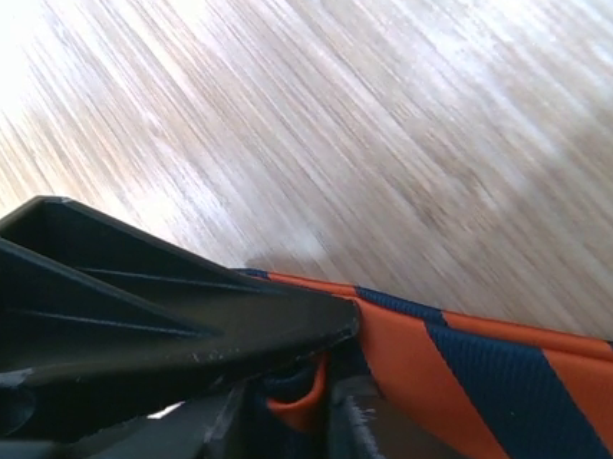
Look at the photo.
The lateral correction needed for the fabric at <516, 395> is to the right.
